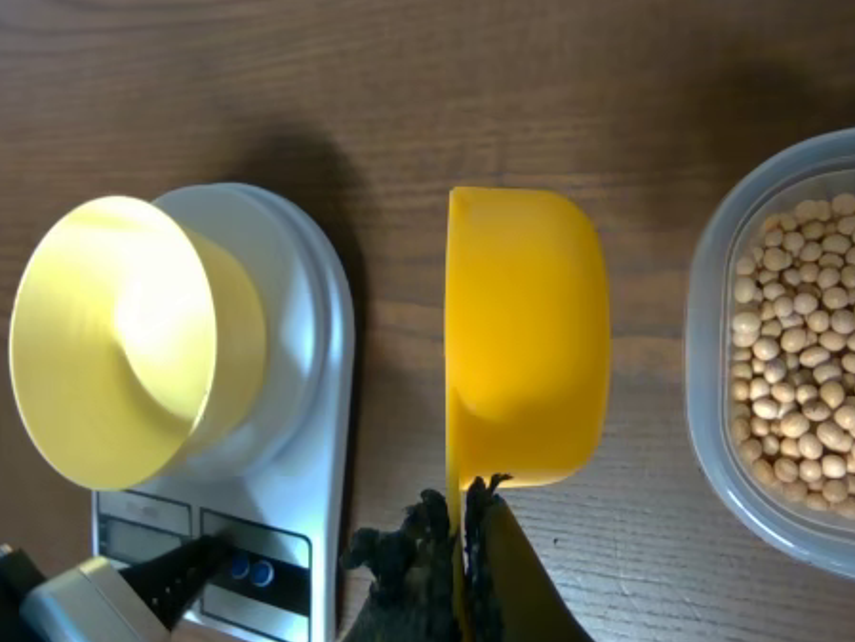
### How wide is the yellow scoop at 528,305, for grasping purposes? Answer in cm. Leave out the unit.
2.8

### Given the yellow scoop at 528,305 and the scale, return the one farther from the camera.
scale

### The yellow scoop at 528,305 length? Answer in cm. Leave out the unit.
5.2

